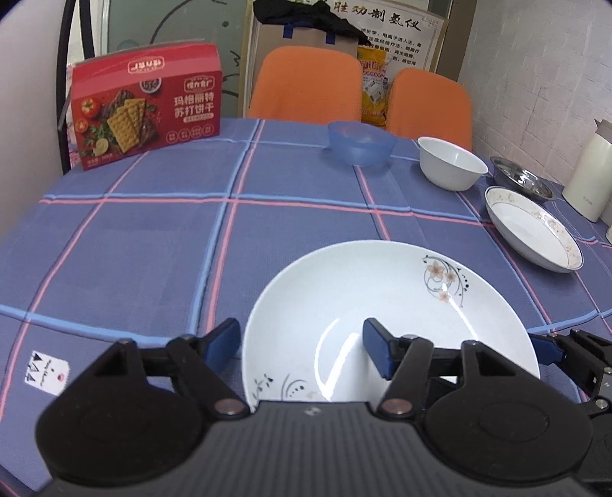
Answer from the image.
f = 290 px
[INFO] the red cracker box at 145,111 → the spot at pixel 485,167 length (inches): 19.9
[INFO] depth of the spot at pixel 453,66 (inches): 44.8
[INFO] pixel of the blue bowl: 362,143
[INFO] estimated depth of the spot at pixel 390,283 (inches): 7.5
